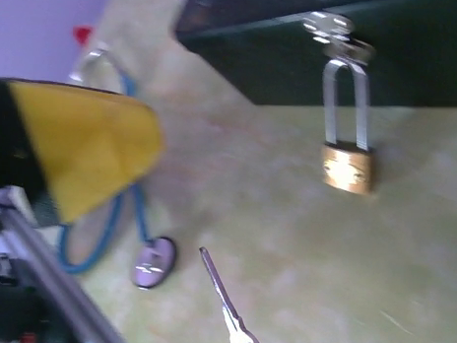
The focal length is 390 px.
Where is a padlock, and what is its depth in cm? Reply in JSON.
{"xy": [348, 160], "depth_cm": 21.2}
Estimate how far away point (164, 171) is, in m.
0.356
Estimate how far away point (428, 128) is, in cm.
21.3
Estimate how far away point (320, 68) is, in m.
0.215
